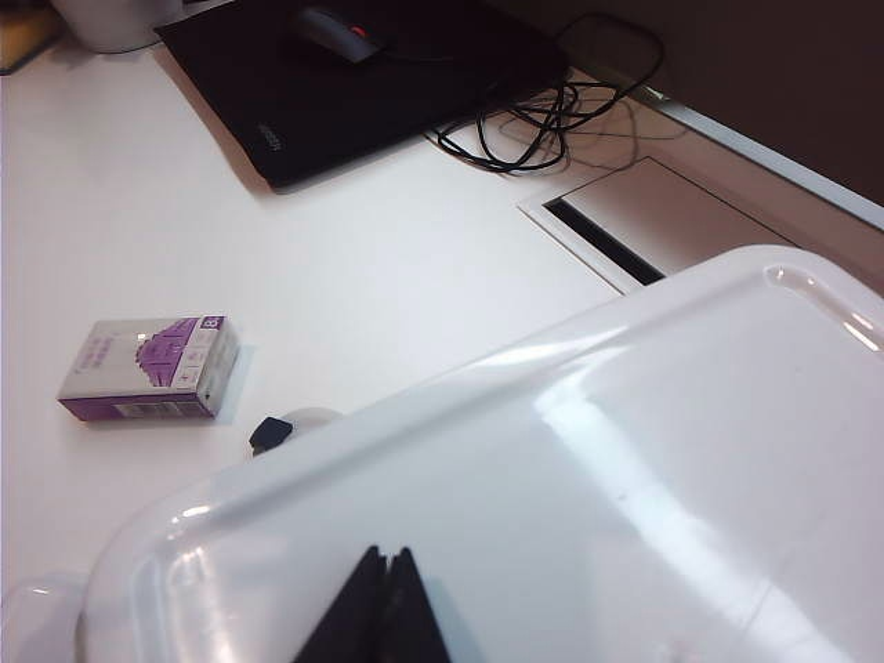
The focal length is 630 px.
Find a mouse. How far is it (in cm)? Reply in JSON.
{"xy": [314, 24], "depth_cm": 56.7}
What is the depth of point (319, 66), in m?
0.561
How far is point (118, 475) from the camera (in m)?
0.319
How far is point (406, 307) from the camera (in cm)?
38.3
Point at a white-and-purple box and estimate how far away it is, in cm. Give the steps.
Position in the image: (167, 366)
Edges: (146, 319), (149, 417)
Apparent span = sqrt((149 - 146)**2 + (417 - 319)**2) = 98 px
Physical span ~ 5.6 cm
Distance = focal length * physical span / apparent span = 630 * 5.6 / 98 = 36.0 cm
